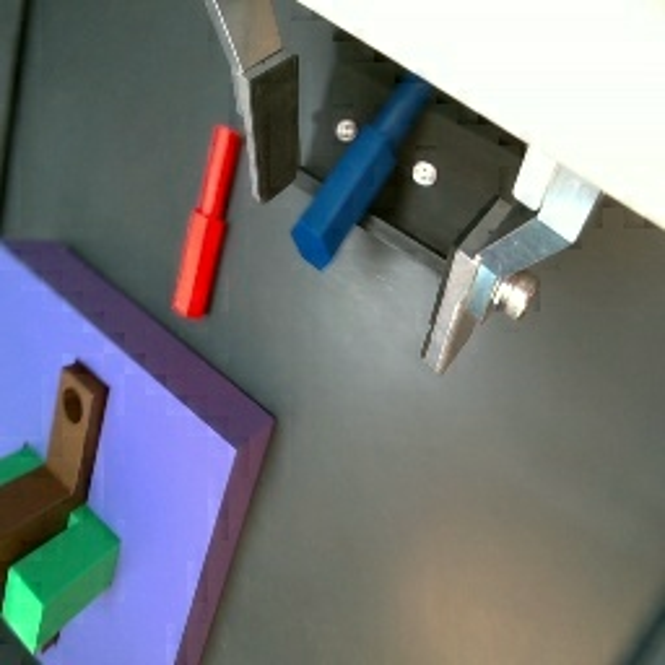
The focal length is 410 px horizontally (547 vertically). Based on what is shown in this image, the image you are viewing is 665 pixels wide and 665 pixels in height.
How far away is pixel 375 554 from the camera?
275 mm

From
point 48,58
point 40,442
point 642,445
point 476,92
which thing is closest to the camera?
point 476,92

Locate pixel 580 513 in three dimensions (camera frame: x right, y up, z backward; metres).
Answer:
(0.145, -0.075, -0.228)

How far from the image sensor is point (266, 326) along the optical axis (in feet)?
0.941

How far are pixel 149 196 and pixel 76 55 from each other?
0.109 m

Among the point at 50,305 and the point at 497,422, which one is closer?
the point at 497,422

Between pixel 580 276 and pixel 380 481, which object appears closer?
pixel 580 276

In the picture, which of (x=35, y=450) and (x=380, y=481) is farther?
(x=35, y=450)

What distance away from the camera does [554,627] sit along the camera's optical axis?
0.783 ft

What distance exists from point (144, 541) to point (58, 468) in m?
0.073

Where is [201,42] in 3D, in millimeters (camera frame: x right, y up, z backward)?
(-86, 154, -282)

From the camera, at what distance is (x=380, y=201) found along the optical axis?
24.4 centimetres

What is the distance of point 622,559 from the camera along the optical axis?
0.223 meters

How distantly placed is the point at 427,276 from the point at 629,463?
132mm

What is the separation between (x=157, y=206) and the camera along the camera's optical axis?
1.017ft

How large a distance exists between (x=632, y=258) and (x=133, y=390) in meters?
0.295

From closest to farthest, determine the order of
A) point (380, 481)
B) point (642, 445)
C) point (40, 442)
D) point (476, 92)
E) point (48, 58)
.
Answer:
point (476, 92) < point (642, 445) < point (380, 481) < point (40, 442) < point (48, 58)

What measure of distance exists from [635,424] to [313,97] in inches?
9.16

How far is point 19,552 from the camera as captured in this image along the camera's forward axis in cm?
25.6

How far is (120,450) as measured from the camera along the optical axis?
27.5 cm

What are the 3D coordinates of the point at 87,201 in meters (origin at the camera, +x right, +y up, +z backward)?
(-0.197, 0.084, -0.335)

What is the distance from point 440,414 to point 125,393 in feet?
0.668

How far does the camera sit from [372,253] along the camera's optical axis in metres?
0.255
